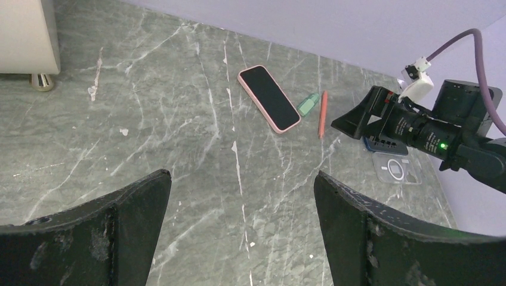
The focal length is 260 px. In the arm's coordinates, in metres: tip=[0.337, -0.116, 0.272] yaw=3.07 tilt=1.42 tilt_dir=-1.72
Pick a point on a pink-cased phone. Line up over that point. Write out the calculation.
Pink-cased phone: pixel (276, 129)
Where the gripper would land: (164, 240)
Error right in the picture ≈ 0.173 m
Error up in the picture ≈ 0.218 m
Picture right, in the arm's axes = (cos(yaw), sin(yaw)) = (cos(3.07), sin(3.07)) = (-0.997, 0.072)
Picture up, in the arm's axes = (-sin(yaw), cos(yaw)) = (-0.072, -0.997)
Move = error right × picture right + error up × picture up = 0.173 × (-0.997, 0.072) + 0.218 × (-0.072, -0.997) = (-0.188, -0.205) m
New position = tip + move = (0.337, -0.116) + (-0.188, -0.205) = (0.149, -0.321) m
Length of the move = √((-0.188)² + (-0.205)²) = 0.278 m
Lined up to begin with (within 0.02 m)? 0.278 ≥ 0.02, so no
